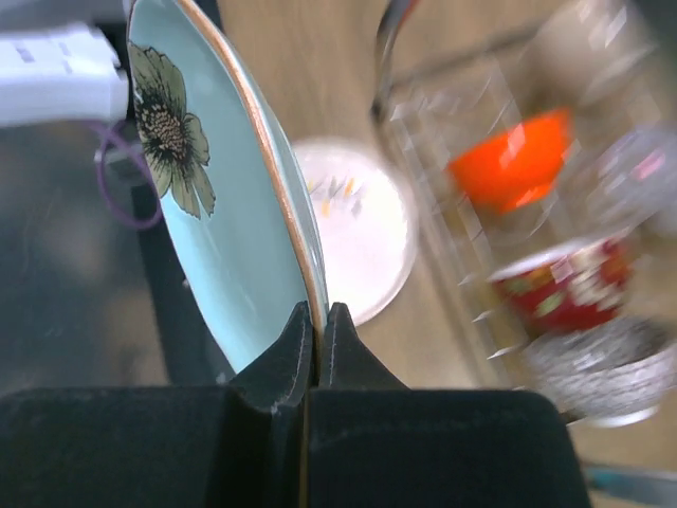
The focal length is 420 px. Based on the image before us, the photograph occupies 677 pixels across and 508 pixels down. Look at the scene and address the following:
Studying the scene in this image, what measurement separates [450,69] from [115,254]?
0.458m

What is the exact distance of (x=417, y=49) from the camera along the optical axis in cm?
50.1

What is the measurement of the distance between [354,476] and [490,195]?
1.198ft

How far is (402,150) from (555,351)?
26.9 centimetres

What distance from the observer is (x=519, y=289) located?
332 mm

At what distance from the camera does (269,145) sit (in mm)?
120

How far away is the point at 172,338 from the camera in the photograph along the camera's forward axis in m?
0.475

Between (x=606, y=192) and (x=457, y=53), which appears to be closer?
(x=606, y=192)

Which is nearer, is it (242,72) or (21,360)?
(242,72)

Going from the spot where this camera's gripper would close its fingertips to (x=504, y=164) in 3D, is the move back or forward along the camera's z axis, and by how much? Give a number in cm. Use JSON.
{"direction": "forward", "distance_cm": 19.1}

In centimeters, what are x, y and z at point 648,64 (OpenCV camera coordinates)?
(35.2, -22.0, 47.1)

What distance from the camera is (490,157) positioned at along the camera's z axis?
0.342 meters

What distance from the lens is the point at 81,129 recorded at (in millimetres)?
528

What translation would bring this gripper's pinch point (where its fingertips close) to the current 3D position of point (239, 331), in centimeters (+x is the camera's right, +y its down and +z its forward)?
(-4.7, 2.0, 6.8)

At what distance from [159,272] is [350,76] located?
32.8 cm

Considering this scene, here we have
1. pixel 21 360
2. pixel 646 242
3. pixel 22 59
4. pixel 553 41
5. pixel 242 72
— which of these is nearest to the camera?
pixel 242 72

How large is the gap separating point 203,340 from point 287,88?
0.317 meters

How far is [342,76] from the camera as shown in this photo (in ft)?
1.656

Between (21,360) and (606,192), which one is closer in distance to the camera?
(606,192)

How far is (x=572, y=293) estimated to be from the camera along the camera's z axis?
311 millimetres

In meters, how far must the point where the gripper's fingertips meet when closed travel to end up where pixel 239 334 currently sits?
0.086

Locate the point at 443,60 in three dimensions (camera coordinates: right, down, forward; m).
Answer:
(0.123, -0.234, 0.495)

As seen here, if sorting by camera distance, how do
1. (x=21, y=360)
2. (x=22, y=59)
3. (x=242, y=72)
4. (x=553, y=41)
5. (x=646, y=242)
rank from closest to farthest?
(x=242, y=72), (x=22, y=59), (x=553, y=41), (x=646, y=242), (x=21, y=360)

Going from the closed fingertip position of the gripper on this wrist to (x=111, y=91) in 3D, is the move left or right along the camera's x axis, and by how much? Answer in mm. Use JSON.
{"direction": "left", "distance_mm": 197}

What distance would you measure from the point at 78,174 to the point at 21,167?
0.266 feet

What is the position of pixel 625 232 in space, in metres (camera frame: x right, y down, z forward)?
(0.219, -0.018, 0.317)

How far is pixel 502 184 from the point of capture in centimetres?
35.0
